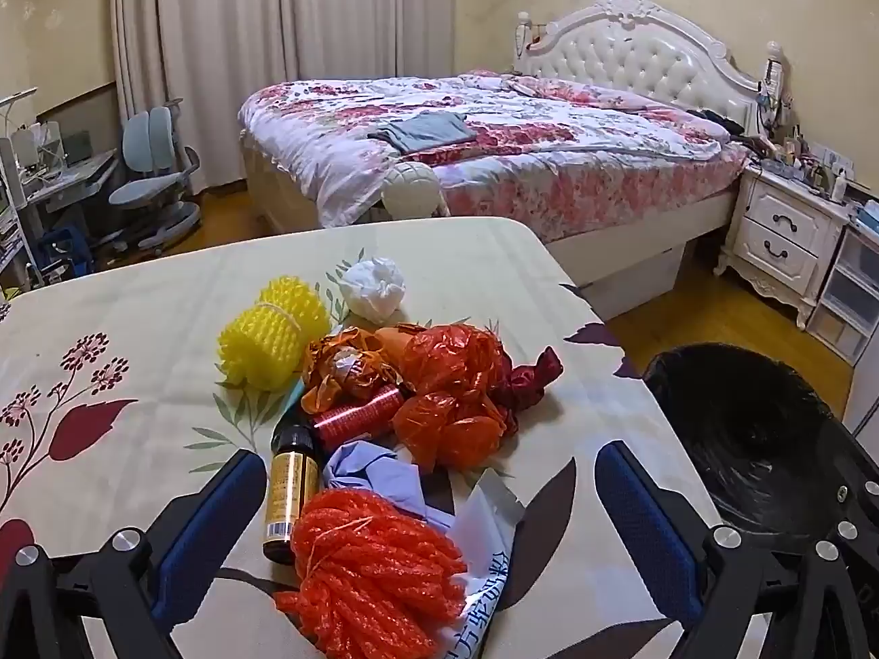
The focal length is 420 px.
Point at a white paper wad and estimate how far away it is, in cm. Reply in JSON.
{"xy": [375, 287], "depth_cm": 28.5}
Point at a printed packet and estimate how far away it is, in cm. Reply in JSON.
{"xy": [477, 613], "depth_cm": 12.9}
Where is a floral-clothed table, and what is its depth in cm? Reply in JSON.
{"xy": [83, 355], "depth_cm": 28.3}
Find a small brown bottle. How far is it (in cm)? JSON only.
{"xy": [287, 491], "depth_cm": 17.3}
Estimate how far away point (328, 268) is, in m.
0.37
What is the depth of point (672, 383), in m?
0.37
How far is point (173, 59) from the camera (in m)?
1.84
